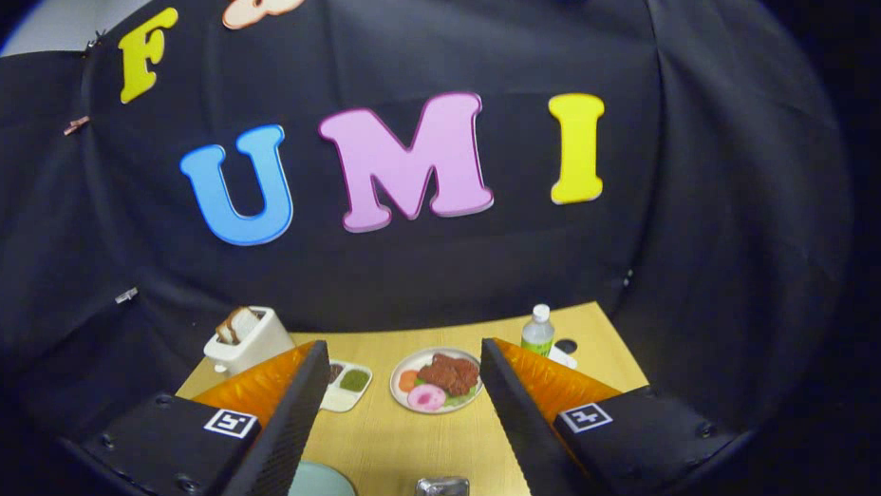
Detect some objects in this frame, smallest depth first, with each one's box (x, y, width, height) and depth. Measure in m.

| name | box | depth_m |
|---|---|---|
| clear plastic bottle | [521, 304, 33, 52] | 0.505 |
| white toaster | [204, 306, 91, 70] | 0.650 |
| pink letter M | [319, 93, 175, 140] | 0.677 |
| blue letter U | [179, 124, 113, 122] | 0.683 |

